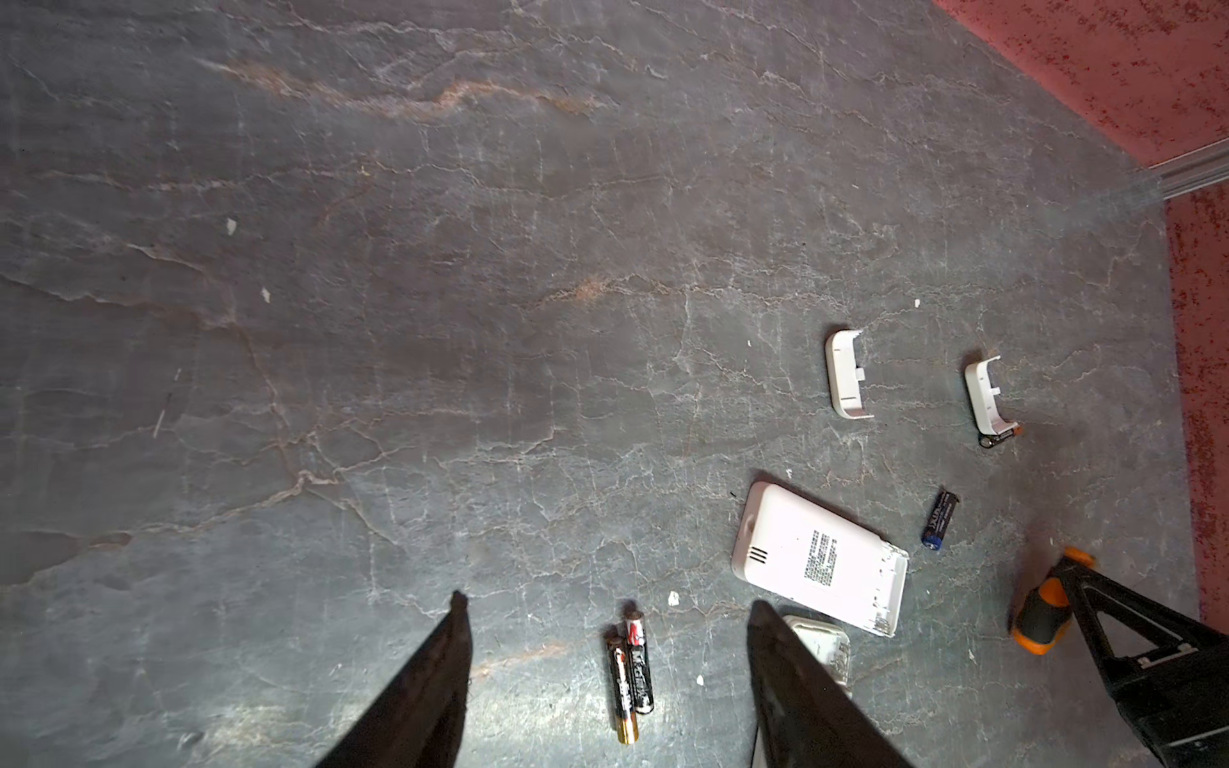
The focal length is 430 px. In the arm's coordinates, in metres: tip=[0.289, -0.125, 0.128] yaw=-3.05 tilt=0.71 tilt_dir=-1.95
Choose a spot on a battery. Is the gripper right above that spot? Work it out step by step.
Battery: pixel (945, 505)
Spot straight below the gripper: (509, 535)
Offset right in the picture ≈ 0.311 m
Offset up in the picture ≈ 0.001 m
Picture right, in the arm's axes = (cos(yaw), sin(yaw)) = (cos(-3.05), sin(-3.05)) = (-0.996, -0.091)
Picture up, in the arm's axes = (-sin(yaw), cos(yaw)) = (0.091, -0.996)
Move = offset right × picture right + offset up × picture up = 0.311 × (-0.996, -0.091) + 0.001 × (0.091, -0.996) = (-0.310, -0.029) m
Goal = tip + move = (0.289, -0.125) + (-0.310, -0.029) = (-0.021, -0.154) m
Distance to move = √((-0.310)² + (-0.029)²) = 0.311 m
Lined up (within 0.02 m)? 0.311 ≥ 0.02, so no
